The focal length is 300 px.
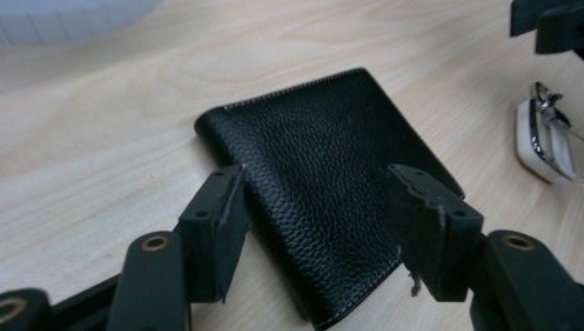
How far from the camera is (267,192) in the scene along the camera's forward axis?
4.69 inches

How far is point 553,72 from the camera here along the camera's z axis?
321 mm

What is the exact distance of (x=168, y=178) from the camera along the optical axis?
0.123 meters

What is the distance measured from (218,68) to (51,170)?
0.289ft

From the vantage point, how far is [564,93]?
12.04 inches

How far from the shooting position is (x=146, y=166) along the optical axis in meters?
0.122

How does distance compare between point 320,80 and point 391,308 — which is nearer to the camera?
point 391,308

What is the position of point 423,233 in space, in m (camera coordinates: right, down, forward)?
(0.034, 0.017, 0.076)

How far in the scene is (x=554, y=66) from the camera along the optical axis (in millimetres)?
330

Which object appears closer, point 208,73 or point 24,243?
point 24,243

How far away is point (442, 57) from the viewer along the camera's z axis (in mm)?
250

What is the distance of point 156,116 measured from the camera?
0.437 feet

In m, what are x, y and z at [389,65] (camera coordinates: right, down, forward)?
(0.070, -0.072, 0.216)

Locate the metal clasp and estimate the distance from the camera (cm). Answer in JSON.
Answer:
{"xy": [548, 138], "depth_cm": 21.9}

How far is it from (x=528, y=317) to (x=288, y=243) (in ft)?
0.253

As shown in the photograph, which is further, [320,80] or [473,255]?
[320,80]

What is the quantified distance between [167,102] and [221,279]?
3.81 inches

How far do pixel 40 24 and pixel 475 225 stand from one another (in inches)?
6.82
